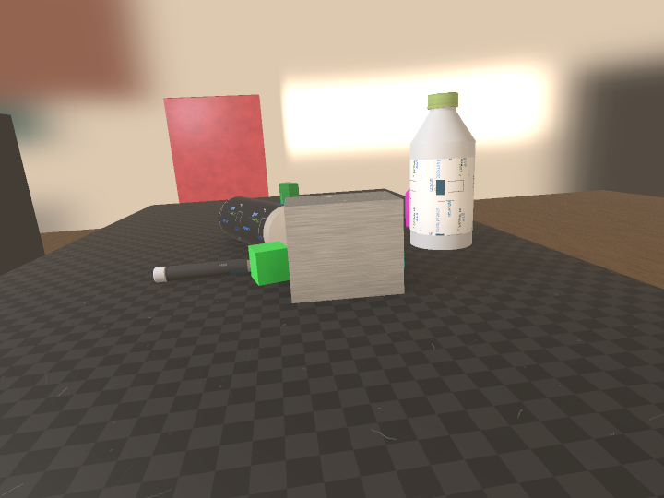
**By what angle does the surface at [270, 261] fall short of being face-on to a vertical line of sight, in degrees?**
about 90 deg

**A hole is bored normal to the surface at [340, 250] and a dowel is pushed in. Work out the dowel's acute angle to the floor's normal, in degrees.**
about 90 deg

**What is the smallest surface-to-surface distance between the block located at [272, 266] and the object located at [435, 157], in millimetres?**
about 148 millimeters

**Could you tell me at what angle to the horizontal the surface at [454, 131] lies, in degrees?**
about 57 deg

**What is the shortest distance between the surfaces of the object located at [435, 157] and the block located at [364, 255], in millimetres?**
about 84 millimeters

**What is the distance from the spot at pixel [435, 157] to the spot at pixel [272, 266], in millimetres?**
about 188 millimeters

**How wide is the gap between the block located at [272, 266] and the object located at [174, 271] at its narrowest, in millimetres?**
about 5 millimeters

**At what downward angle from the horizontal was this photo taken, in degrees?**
about 15 deg

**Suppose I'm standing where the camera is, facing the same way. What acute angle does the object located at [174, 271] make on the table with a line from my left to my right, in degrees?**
about 10 deg

